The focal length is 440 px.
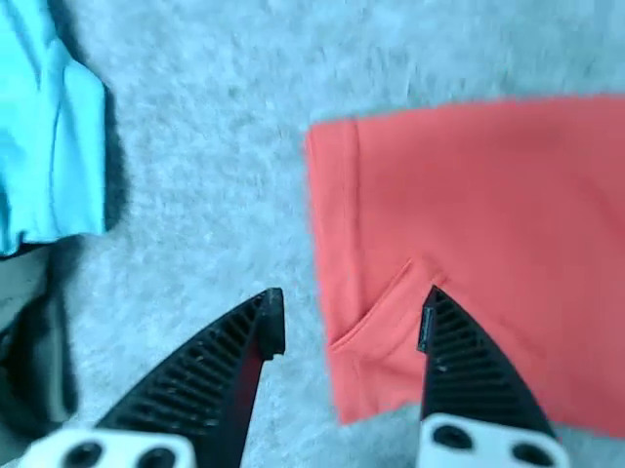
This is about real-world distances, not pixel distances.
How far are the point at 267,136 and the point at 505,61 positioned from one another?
0.350 feet

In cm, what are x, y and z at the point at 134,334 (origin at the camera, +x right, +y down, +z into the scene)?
(-7.7, 4.9, 20.7)

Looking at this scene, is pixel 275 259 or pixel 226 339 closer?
pixel 226 339

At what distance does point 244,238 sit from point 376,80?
91 millimetres

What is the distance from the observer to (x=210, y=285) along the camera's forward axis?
8.02 inches

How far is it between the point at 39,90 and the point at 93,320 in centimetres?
10.3

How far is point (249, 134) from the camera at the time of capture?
19.7 centimetres

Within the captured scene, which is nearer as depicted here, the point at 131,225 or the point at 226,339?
the point at 226,339

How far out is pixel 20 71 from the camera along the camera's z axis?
0.178 m

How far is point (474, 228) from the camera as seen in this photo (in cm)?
19.1

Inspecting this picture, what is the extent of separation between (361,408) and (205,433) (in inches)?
5.52

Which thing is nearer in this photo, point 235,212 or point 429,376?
point 429,376

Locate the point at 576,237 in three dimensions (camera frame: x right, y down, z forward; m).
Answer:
(0.115, 0.004, 0.187)

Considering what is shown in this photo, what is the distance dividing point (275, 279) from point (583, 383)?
0.460 feet

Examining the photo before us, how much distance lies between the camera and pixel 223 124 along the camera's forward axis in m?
0.197

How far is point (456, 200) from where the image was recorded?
19.0 centimetres

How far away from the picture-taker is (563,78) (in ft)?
0.624

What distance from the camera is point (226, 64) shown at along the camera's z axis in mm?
195

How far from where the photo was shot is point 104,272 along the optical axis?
205mm

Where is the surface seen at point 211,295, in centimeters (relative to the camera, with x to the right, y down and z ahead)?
(-4.1, 3.1, 20.4)

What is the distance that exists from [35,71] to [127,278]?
94 mm
